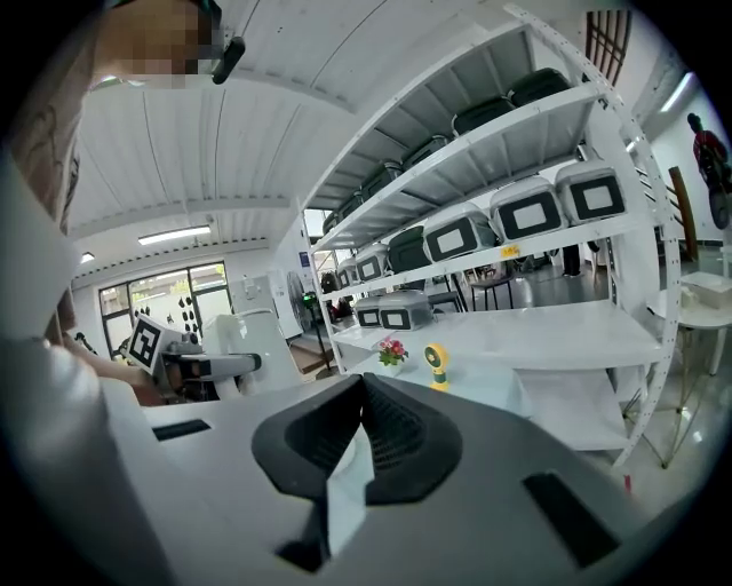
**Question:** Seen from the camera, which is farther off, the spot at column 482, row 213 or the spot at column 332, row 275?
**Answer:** The spot at column 332, row 275 is the more distant one.

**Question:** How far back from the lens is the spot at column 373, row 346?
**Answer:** The depth is 1.034 metres.

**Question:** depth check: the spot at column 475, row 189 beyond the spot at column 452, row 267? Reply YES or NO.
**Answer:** YES

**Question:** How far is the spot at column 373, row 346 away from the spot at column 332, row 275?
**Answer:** That's roughly 4.174 metres.

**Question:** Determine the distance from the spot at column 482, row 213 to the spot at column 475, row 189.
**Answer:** Straight line: 0.463 metres.

